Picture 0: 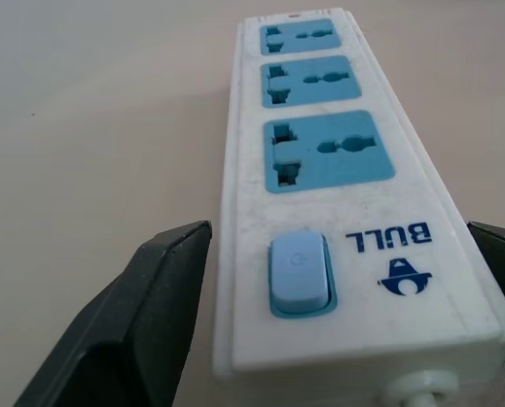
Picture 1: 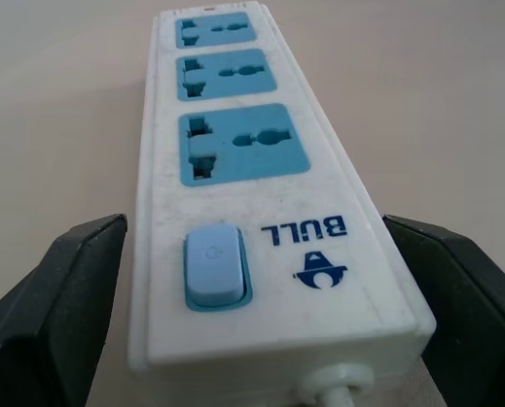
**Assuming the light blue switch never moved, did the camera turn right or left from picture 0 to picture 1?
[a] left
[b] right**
b

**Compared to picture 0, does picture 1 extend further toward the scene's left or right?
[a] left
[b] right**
b

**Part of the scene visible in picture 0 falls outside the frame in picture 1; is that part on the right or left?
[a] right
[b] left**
b

